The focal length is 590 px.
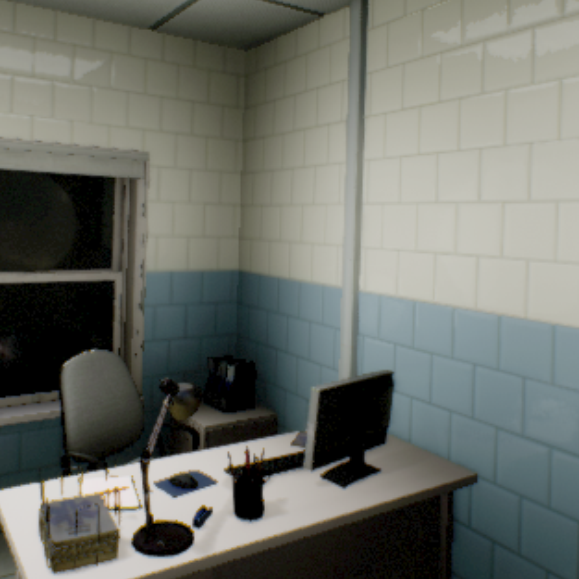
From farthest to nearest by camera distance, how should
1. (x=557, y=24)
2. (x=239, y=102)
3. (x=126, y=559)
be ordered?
(x=239, y=102) → (x=557, y=24) → (x=126, y=559)

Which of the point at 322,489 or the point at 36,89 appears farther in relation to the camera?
the point at 36,89

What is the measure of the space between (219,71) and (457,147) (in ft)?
7.18

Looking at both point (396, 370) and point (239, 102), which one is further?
point (239, 102)

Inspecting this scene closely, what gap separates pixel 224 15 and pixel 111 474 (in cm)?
273

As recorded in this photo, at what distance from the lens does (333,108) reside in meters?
3.56

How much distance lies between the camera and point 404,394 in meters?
3.22

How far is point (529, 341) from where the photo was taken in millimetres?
2607

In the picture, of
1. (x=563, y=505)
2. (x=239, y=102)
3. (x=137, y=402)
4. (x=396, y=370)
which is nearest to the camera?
(x=563, y=505)

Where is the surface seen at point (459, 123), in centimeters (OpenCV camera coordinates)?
(81, -81, 281)

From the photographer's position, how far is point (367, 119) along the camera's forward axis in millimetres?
3325

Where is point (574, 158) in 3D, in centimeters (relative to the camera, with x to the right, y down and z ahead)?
(113, -54, 238)

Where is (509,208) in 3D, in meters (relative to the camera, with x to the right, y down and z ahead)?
(0.96, -0.38, 2.63)

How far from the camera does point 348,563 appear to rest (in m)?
2.57

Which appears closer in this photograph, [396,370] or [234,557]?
[234,557]

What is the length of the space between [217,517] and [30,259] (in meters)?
2.35

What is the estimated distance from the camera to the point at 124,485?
2.51 meters

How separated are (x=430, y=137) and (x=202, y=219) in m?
1.95

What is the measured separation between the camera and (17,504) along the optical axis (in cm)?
232

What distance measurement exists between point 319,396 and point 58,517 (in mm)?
1058

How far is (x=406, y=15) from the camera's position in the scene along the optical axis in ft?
9.97

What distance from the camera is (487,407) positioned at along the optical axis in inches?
110

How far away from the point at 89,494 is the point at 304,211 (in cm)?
222
